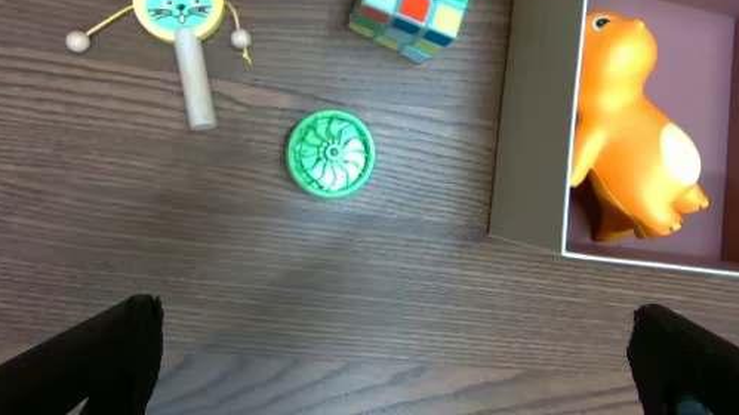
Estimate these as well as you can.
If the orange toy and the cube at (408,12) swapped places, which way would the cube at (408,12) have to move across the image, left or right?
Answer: right
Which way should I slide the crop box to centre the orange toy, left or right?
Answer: right
